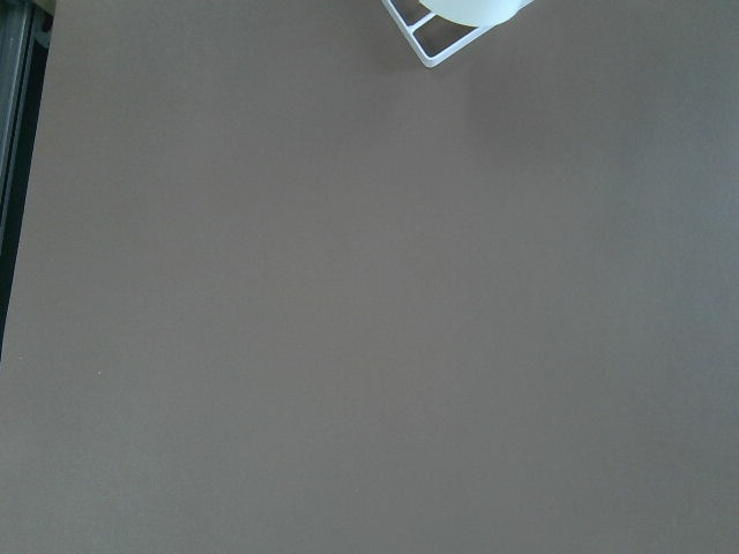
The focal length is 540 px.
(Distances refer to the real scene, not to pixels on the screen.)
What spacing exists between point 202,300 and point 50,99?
7.21 inches

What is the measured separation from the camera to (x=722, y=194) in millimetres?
362

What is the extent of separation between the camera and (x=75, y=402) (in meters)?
0.386

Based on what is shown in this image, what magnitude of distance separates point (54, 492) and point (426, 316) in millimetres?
297

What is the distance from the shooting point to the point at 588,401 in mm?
367

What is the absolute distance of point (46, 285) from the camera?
386 mm

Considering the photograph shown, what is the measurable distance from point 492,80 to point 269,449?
0.300 metres

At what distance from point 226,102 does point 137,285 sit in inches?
5.69

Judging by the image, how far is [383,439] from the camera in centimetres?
37.4

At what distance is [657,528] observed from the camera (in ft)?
1.200

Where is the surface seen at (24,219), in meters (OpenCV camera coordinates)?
(-0.250, -0.044, 0.388)

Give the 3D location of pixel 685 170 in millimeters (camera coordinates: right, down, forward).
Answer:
(213, -75, 363)

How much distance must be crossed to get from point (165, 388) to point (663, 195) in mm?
370

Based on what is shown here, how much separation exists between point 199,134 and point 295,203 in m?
0.084

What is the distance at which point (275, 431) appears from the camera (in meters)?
0.378

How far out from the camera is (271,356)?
14.87 inches

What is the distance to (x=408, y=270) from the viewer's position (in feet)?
1.221

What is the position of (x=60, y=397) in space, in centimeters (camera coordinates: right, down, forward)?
(-22.3, 8.5, 38.7)
